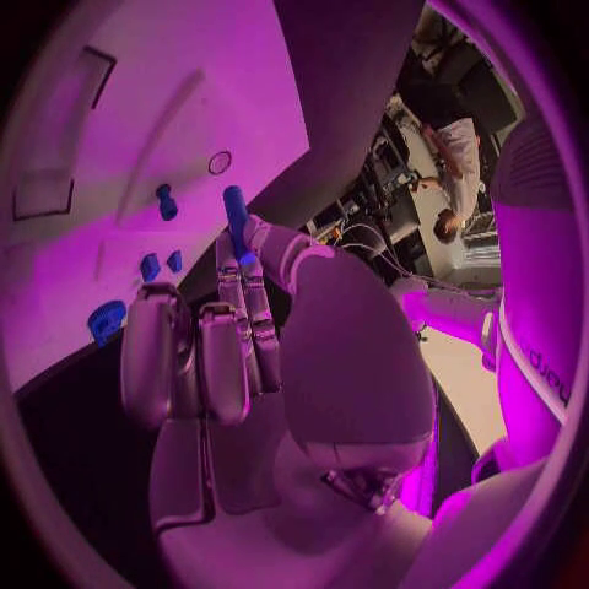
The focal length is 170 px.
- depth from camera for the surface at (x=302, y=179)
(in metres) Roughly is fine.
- 0.26 m
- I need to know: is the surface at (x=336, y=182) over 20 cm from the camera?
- yep
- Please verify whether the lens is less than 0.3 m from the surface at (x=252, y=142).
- yep
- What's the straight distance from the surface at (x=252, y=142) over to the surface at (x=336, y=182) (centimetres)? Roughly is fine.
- 33 cm
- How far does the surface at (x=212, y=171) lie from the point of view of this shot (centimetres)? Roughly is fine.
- 12 cm
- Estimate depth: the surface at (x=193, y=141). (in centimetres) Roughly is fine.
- 8 cm
